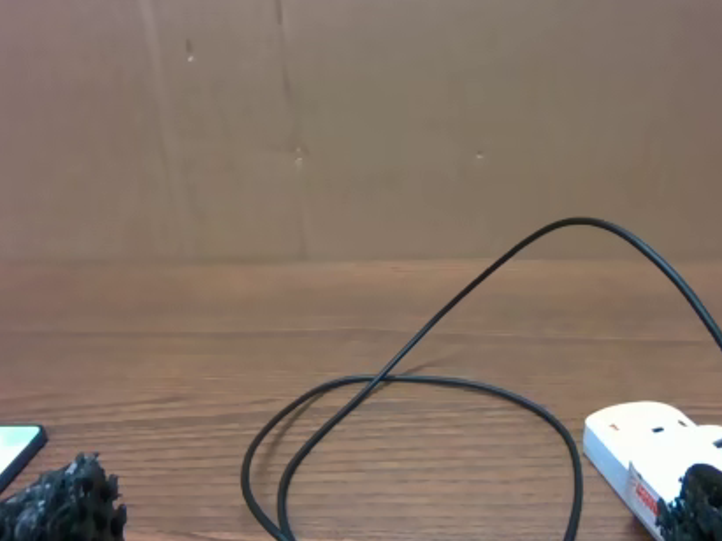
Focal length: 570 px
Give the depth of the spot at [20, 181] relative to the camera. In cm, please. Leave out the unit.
68.7
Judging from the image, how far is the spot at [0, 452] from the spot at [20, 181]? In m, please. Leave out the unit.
0.409
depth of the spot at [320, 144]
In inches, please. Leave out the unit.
23.9
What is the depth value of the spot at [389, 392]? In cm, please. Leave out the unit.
41.9
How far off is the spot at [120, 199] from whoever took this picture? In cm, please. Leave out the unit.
67.5
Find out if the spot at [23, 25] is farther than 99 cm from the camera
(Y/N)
N.
